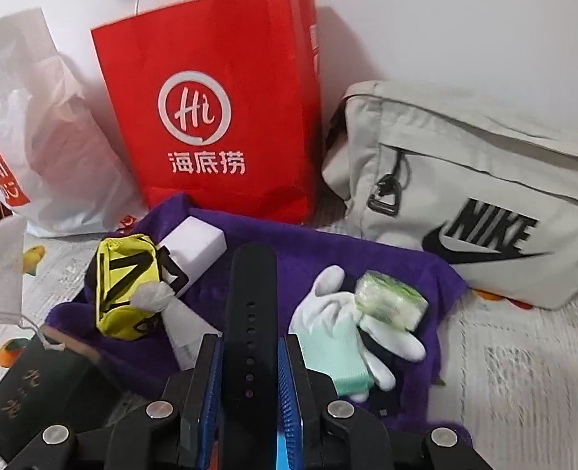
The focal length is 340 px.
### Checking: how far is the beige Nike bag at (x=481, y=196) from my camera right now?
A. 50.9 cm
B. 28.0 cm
B

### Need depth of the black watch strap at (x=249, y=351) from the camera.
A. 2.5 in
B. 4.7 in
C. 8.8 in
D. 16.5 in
B

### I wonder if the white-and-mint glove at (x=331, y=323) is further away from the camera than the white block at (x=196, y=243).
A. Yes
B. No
B

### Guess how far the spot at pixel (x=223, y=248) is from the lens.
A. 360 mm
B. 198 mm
A

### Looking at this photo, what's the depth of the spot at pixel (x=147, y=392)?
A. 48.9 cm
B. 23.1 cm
B

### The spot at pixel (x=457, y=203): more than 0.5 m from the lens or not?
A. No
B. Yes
A

